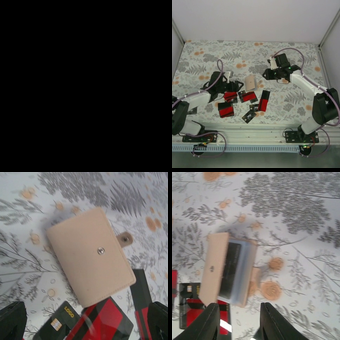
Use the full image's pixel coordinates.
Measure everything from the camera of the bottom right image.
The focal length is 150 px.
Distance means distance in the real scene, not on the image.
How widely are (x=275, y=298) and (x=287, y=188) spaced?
161 mm

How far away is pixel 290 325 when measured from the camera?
0.214ft

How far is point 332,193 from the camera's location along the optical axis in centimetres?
20.8

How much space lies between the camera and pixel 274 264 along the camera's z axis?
223 millimetres

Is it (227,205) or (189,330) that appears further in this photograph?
(227,205)

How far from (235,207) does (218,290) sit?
144mm

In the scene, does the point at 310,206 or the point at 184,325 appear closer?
the point at 310,206

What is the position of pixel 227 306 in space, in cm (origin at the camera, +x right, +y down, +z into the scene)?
(-4.6, 8.2, 23.8)

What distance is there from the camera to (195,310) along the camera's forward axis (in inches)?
10.11

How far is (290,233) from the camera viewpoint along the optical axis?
8.64 inches

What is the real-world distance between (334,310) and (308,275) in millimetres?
50

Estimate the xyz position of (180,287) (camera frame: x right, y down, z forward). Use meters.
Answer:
(-0.146, 0.060, 0.274)

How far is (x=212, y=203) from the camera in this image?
26.9cm

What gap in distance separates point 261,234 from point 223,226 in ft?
0.23

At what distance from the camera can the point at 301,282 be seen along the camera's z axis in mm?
209

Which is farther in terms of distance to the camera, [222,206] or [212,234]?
[222,206]

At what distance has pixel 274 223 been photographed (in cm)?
22.9
